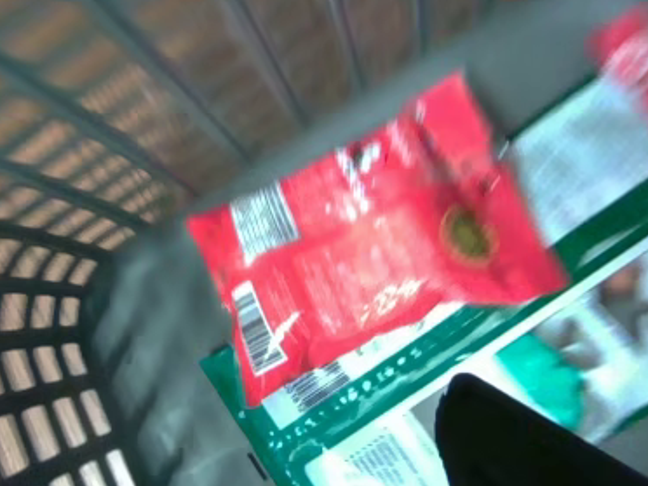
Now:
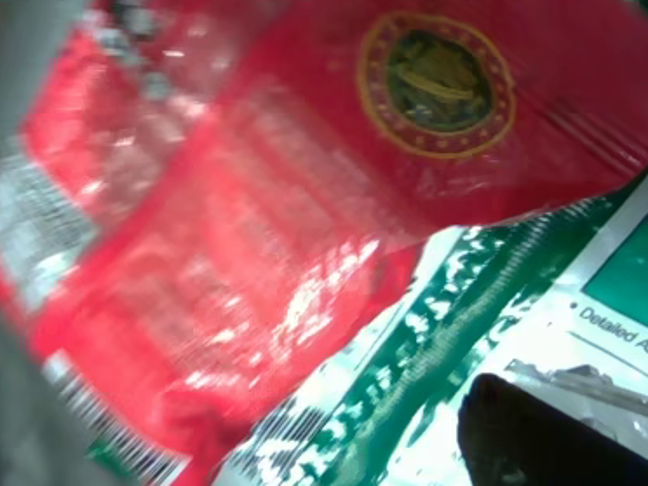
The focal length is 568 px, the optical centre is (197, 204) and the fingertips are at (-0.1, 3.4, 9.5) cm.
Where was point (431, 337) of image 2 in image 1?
[419, 359]
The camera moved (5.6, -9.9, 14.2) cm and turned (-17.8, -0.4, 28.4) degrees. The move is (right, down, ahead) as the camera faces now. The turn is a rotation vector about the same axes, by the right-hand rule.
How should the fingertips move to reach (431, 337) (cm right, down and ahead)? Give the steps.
In image 1: (419, 359)
Lens distortion: small
Corrected for the turn = (419, 359) rotated by (17.8, 0.4, -28.4) degrees = (426, 62)
Parallax in y = 62 - 337 = -275 px
Pixels from centre = 62 - 204 = -142 px
Depth = (focal length * move down - pixels from centre * move ahead) / parallax = (568 * (-9.9) - (-142) * 14.2) / (-275) = (-5623.2 - (-2016.4)) / (-275) = -3606.8 / (-275) = 13.1 cm
Right of the camera = (x - centre x) * depth / focal length = (431 - 197) * 13.1 / 568 = 5.4 cm
Down from the camera = (y - centre y) * depth / focal length = (337 - 204) * 13.1 / 568 = 3.1 cm
Offset = (right, down, depth) - fingertips = (5.4, 3.1, 13.1) - (-0.1, 3.4, 9.5) = (5.5, -0.3, 3.6) cm
Is that point where the fingertips would close? no
